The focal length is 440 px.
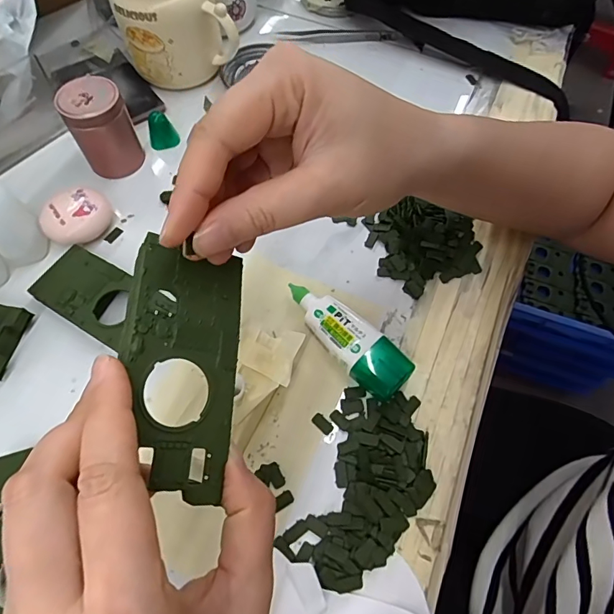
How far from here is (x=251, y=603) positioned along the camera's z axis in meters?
0.162

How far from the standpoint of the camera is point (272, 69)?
0.511 ft

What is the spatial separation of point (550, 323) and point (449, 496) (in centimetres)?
67.5

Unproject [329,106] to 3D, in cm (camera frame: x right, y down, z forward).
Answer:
(0.9, -7.8, 16.3)

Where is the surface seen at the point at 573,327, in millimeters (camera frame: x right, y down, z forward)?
(496, 36, 803)

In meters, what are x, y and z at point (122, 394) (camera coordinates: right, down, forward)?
(-0.064, 0.030, 0.155)

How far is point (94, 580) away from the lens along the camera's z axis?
0.418 ft

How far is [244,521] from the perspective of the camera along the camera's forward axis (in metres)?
0.172

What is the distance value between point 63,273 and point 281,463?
0.198m

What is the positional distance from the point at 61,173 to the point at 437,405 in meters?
0.343

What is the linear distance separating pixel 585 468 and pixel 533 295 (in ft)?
1.864

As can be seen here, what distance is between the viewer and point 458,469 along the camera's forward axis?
27.1 centimetres

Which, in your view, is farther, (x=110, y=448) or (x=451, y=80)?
(x=451, y=80)

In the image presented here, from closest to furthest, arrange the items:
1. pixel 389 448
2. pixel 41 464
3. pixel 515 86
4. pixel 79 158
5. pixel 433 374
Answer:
pixel 41 464 → pixel 389 448 → pixel 433 374 → pixel 79 158 → pixel 515 86

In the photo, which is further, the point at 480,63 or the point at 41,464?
the point at 480,63

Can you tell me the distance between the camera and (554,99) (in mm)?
405

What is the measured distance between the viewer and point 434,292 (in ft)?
1.038

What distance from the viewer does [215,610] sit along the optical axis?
6.11 inches

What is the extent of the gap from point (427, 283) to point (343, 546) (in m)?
0.177

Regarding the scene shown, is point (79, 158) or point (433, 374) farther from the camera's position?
point (79, 158)

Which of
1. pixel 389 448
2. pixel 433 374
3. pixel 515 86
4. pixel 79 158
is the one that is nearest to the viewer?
pixel 389 448

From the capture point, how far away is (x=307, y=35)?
0.436m

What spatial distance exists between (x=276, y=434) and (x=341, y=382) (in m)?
0.053
